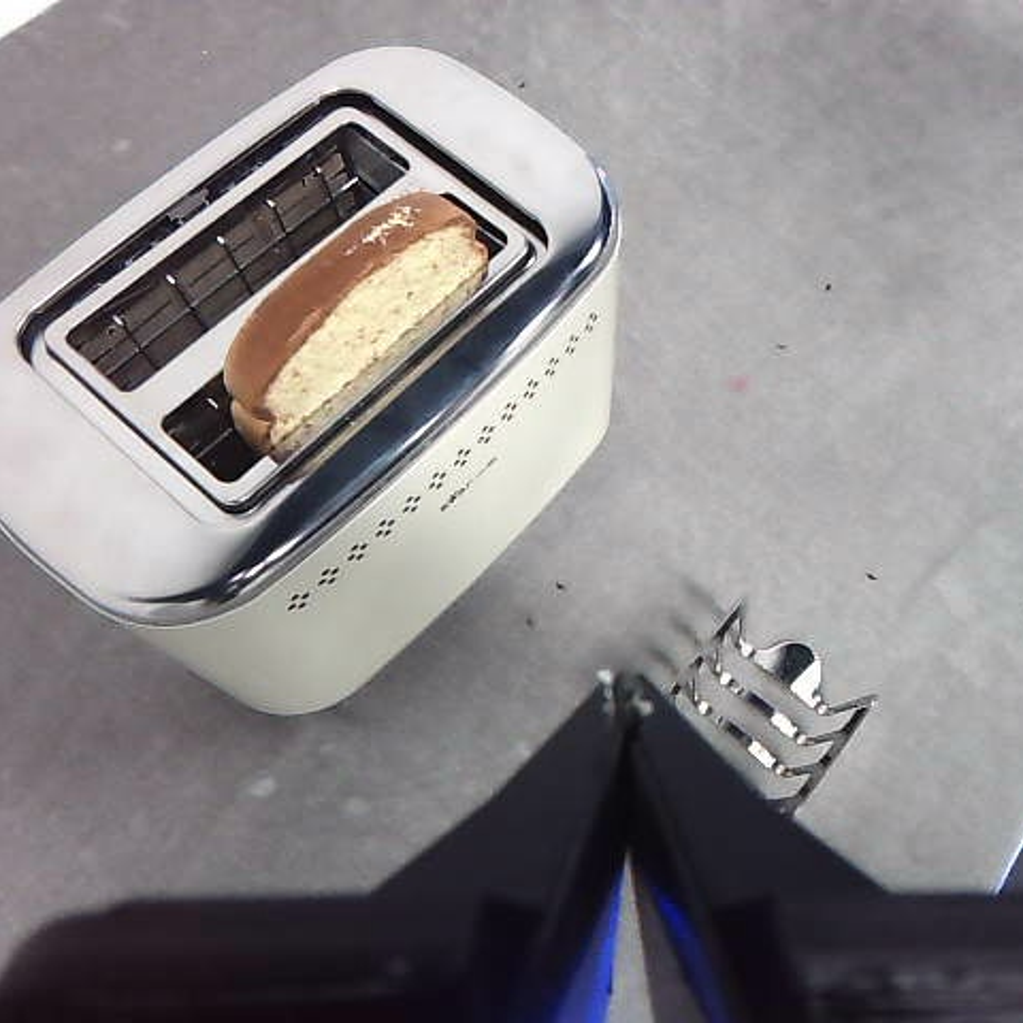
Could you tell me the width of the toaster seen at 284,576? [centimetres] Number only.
25.2
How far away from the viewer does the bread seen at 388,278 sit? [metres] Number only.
0.323
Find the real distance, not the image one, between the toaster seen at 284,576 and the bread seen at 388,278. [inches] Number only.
4.2
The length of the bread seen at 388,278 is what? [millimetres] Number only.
106
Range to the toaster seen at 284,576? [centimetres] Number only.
33.2
